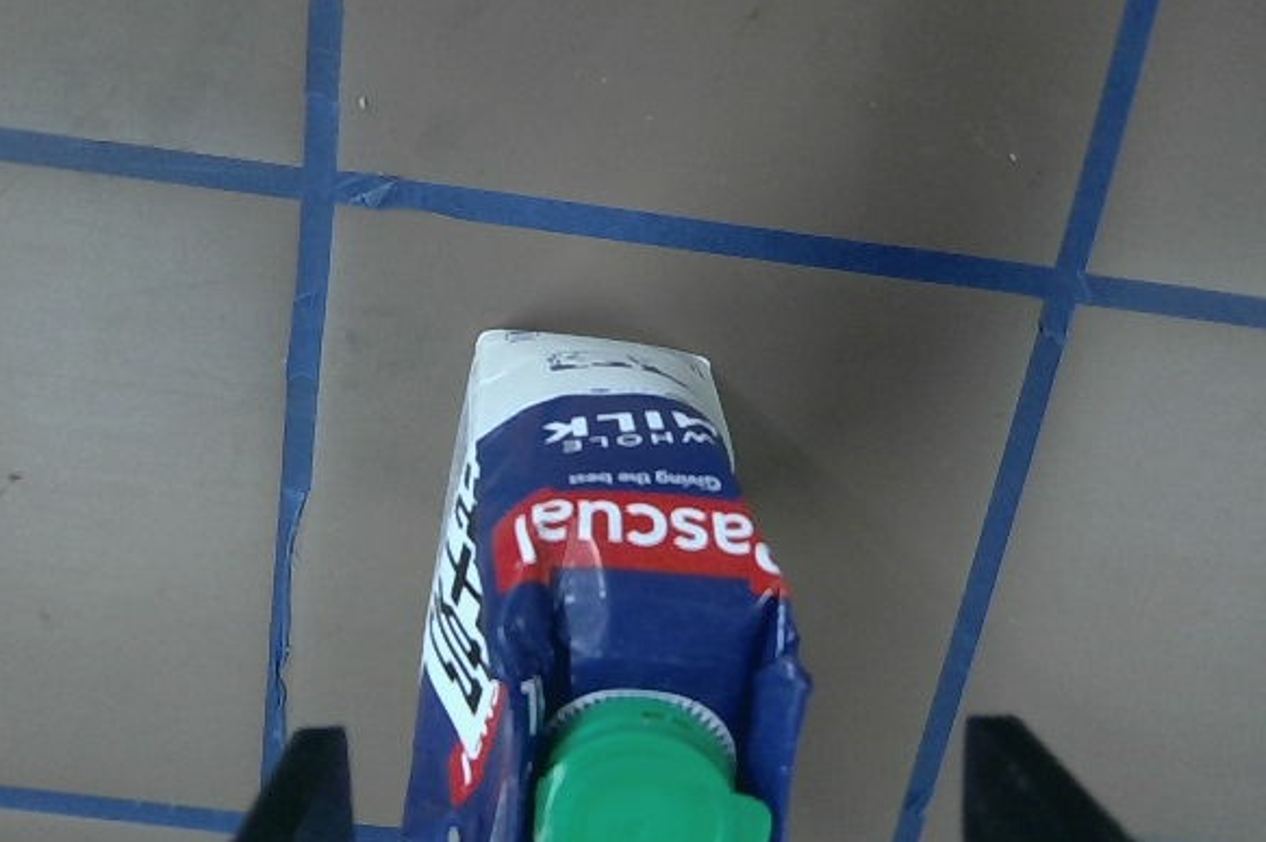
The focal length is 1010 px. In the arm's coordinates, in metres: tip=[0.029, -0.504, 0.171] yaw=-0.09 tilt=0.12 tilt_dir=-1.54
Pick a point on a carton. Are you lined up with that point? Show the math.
Carton: pixel (602, 597)
Where the gripper would land: (649, 743)
Gap right in the picture ≈ -0.007 m
Gap up in the picture ≈ 0.023 m
Picture right, in the arm's axes = (cos(yaw), sin(yaw)) = (cos(-0.09), sin(-0.09)) = (0.996, -0.090)
Picture up, in the arm's axes = (-sin(yaw), cos(yaw)) = (0.090, 0.996)
Move = gap right * picture right + gap up * picture up = -0.007 * (0.996, -0.090) + 0.023 * (0.090, 0.996) = (-0.005, 0.024) m
New position = tip + move = (0.029, -0.504) + (-0.005, 0.024) = (0.024, -0.480) m
Distance to move = sqrt((-0.005)^2 + 0.024^2) = 0.025 m
Lined up (within 0.02 m)? 0.025 >= 0.02, so no
